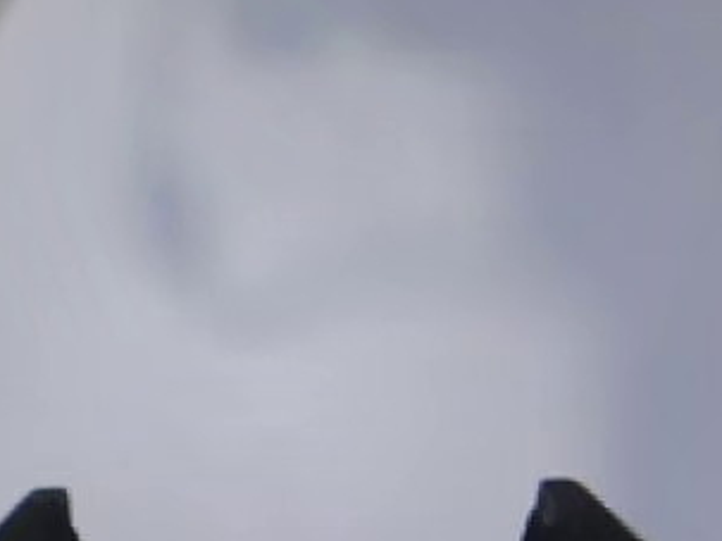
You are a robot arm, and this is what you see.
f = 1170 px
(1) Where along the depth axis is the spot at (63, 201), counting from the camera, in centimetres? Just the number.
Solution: 30.4
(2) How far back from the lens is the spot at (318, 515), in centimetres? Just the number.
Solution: 32.0
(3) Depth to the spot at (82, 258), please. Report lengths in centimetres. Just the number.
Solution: 30.7
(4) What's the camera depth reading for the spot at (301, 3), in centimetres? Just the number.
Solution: 29.6
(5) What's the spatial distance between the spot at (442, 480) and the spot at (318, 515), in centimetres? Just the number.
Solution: 3.5
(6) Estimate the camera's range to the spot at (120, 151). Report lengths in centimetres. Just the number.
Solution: 30.2
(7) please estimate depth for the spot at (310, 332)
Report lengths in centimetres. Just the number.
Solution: 31.1
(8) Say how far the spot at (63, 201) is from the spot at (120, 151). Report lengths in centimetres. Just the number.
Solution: 2.0
